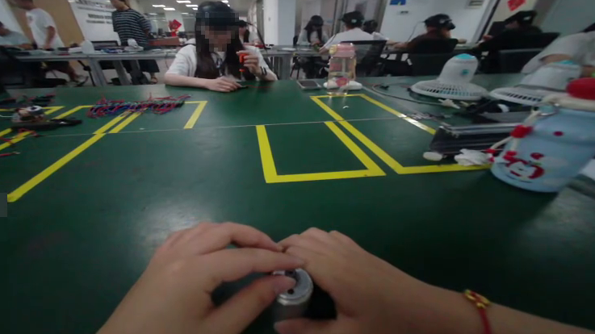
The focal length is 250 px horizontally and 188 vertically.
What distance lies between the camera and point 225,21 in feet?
2.947

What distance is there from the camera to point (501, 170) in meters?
0.416

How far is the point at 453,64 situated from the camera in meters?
0.810

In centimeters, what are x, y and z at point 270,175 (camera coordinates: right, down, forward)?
(-4.6, 1.4, 40.0)

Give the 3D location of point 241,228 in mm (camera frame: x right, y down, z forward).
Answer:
(-44, 59, 195)

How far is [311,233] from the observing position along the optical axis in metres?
0.267

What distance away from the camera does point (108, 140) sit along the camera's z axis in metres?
0.498

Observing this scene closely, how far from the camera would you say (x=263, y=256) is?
0.596 ft

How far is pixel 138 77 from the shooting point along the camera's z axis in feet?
10.949

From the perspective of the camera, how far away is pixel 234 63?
1097 mm

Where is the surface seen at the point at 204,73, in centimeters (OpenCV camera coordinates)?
(-43.8, -57.9, 103.8)

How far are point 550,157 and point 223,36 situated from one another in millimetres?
1314

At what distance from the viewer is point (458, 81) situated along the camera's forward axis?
0.811 meters
